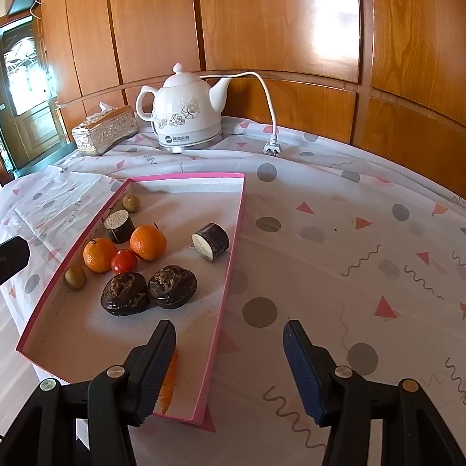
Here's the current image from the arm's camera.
<question>Does the dark round fruit located at (174, 284) measure narrower than 2 cm? Yes or no?</question>
<answer>No</answer>
<question>Moving the carrot toward the pink tray located at (71, 337): is that a move to the left or to the right in this view?</question>
<answer>Left</answer>
<question>To bring the dark round fruit located at (174, 284) to the pink tray located at (71, 337), is the motion to the right or to the left in the image?</question>
<answer>Left</answer>
<question>Direction in the image for moving the carrot to the dark round fruit located at (174, 284)? Answer up or down.</question>
<answer>Up</answer>
